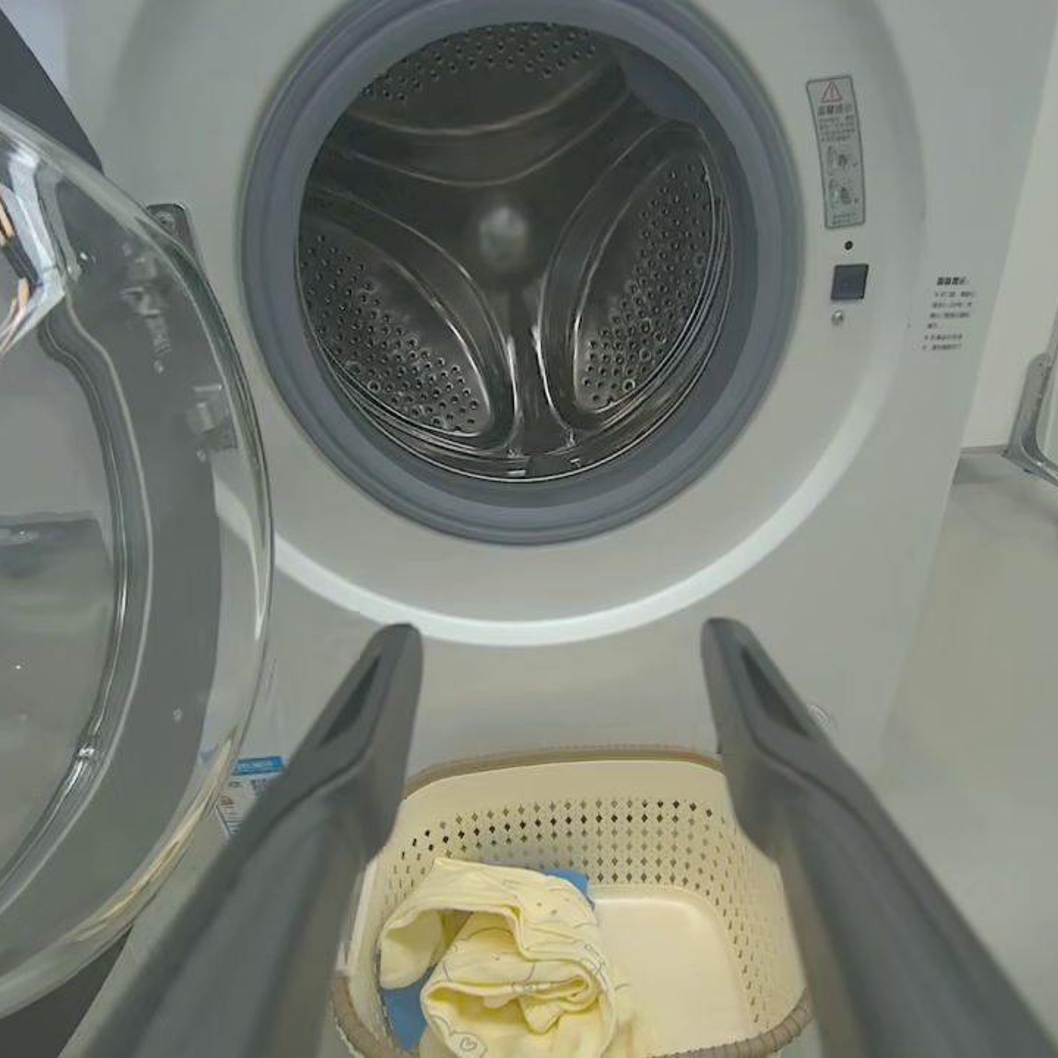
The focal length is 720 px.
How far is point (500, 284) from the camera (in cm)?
78.1
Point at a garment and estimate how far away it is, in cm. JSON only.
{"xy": [525, 989], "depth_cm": 42.0}
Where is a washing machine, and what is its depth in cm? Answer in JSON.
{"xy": [603, 229], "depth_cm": 72.4}
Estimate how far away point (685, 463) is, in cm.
50.1
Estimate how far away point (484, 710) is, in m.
0.573
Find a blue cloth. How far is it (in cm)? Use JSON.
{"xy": [401, 997], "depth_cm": 45.2}
